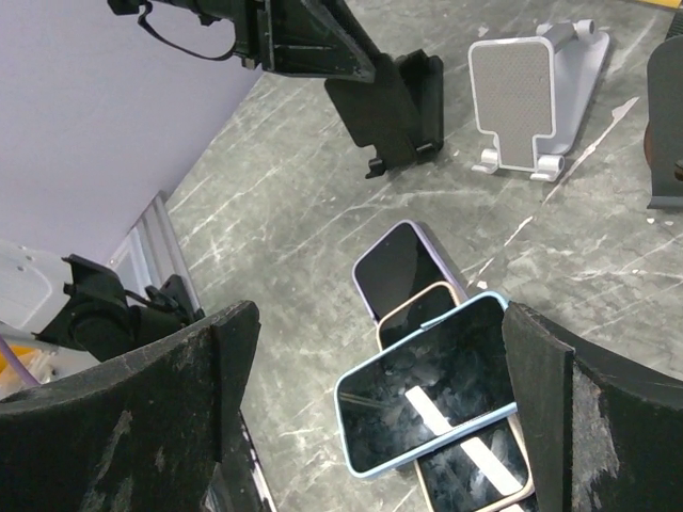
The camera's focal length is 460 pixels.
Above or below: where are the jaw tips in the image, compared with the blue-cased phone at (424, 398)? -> The jaw tips appear above the blue-cased phone at (424, 398) in the image.
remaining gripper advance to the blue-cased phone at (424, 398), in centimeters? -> Something like 4.1 cm.
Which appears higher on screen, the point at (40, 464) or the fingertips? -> The fingertips are higher in the picture.
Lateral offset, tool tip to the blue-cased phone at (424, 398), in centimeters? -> Probably 2.3 cm to the right.
